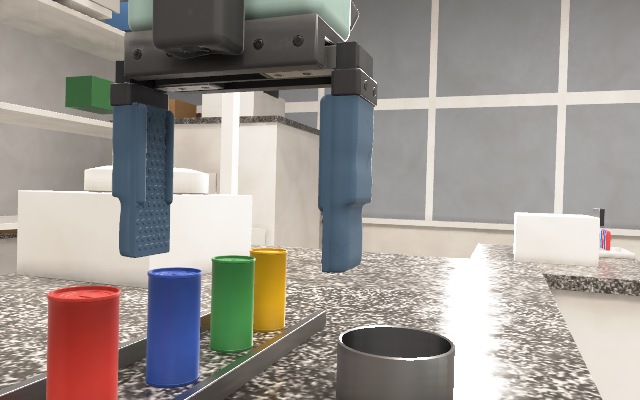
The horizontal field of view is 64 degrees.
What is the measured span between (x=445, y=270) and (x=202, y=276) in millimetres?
615

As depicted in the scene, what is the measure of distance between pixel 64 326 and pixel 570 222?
7.776ft

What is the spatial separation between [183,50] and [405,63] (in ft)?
16.29

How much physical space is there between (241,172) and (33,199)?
3.09 metres

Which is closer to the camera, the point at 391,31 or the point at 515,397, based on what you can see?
the point at 515,397

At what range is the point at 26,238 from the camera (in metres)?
1.09

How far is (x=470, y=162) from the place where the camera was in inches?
186.42

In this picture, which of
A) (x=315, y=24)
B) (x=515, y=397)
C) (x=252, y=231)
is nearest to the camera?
(x=315, y=24)

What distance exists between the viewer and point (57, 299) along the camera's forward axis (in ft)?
1.27

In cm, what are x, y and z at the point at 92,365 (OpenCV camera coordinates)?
(-17.3, 12.6, 39.4)

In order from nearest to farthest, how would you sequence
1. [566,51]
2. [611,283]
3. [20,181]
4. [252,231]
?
[611,283]
[252,231]
[566,51]
[20,181]

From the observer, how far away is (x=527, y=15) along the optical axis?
179.67 inches

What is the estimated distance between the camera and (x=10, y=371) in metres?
0.54

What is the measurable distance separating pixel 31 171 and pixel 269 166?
8.517ft

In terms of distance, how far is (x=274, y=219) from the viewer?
4066 millimetres

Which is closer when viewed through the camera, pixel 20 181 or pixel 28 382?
pixel 28 382

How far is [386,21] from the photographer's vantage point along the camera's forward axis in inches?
196.48

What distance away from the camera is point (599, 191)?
4.38 metres

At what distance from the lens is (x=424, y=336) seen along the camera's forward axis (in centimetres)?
52.8

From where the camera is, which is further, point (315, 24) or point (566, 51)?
point (566, 51)

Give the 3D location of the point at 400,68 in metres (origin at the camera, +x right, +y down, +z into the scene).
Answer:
(0.771, -1.260, 4.947)

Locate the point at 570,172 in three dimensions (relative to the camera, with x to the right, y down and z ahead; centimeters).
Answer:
(216.1, -23.7, 445.5)

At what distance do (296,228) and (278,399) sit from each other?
4021 millimetres
